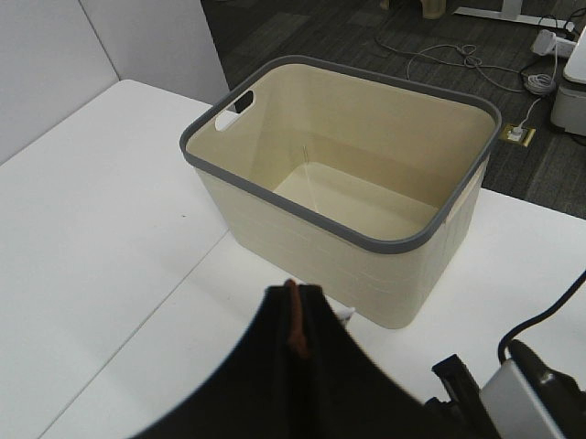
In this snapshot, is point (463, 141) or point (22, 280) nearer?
point (463, 141)

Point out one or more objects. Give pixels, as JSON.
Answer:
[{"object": "towel", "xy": [293, 385]}]

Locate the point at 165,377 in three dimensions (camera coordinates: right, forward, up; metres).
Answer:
(-0.168, 0.608, -0.237)

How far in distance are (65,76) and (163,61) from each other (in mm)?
342

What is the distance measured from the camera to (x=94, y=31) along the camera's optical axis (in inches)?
45.17

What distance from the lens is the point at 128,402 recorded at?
593mm

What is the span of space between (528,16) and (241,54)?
1642 millimetres

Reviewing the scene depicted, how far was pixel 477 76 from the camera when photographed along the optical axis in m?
2.23

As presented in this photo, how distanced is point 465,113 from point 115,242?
1.968 ft

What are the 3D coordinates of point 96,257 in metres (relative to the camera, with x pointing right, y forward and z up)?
(-0.333, 0.779, -0.099)

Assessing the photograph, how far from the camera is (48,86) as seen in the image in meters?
1.08

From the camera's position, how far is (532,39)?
235.2cm

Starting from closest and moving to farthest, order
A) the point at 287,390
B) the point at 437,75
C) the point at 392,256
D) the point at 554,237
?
the point at 287,390, the point at 392,256, the point at 554,237, the point at 437,75

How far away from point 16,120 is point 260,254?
2.345 feet

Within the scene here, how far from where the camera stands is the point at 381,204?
748 mm

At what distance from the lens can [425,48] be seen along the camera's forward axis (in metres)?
2.49

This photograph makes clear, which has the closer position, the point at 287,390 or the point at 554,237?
the point at 287,390

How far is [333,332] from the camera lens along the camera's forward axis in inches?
3.59
